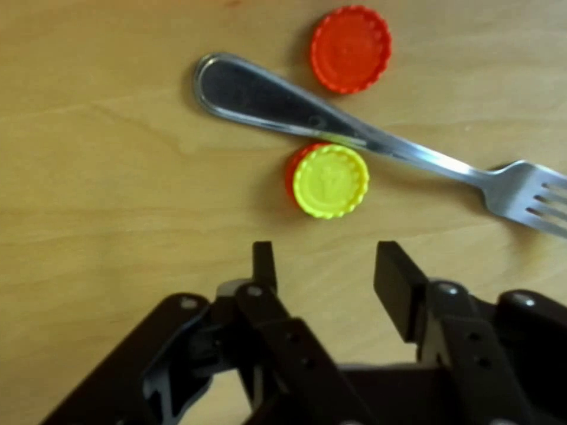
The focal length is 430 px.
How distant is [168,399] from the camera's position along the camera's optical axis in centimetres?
9.7

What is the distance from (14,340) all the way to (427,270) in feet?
0.691

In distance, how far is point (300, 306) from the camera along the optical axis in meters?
0.222

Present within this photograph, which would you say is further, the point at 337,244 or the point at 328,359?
the point at 337,244

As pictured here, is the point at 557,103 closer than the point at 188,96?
No

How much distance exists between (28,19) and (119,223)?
87 mm

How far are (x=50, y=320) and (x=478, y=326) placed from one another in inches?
7.57

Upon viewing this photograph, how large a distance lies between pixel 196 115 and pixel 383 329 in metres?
0.146

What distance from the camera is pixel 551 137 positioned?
0.202 meters

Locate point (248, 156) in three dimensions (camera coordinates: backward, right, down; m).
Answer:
(-0.186, -0.015, -0.024)

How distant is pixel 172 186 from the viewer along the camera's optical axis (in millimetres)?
187

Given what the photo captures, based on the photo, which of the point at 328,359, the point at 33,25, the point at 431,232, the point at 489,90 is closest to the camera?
the point at 328,359

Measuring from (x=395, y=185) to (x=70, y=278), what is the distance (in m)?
0.158

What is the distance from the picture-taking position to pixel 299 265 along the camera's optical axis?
21.2 cm

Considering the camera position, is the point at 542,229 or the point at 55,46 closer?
the point at 55,46

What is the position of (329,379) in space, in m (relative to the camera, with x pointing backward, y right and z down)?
(-0.083, 0.009, 0.032)

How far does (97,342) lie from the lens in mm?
216

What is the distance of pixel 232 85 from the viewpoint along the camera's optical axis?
17.1 centimetres

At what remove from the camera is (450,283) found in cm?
13.3

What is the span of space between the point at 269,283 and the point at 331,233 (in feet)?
0.260

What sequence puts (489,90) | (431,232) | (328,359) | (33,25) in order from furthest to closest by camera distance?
(431,232)
(489,90)
(33,25)
(328,359)

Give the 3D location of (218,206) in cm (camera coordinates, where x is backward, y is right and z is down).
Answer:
(-19.4, -2.9, -0.3)

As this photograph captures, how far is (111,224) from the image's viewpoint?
19.0cm
